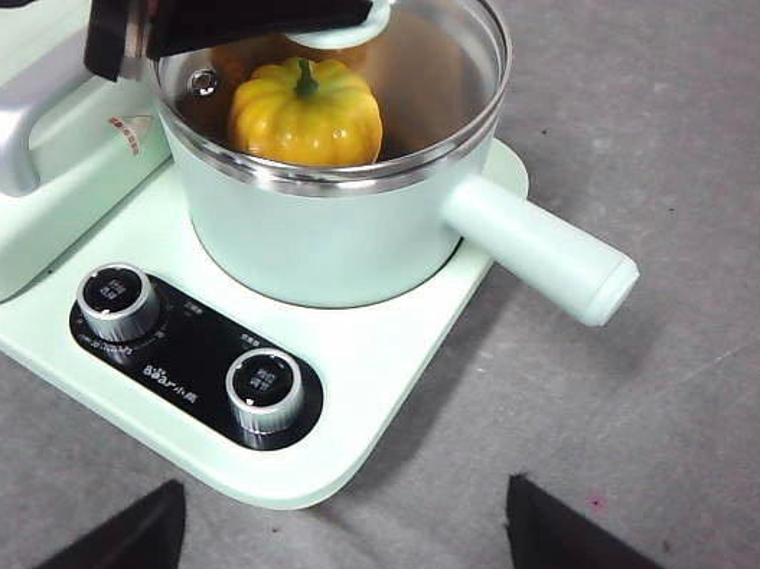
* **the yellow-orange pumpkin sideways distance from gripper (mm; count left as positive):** +19
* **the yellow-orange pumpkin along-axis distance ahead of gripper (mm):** 237
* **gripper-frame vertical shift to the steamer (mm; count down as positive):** -24
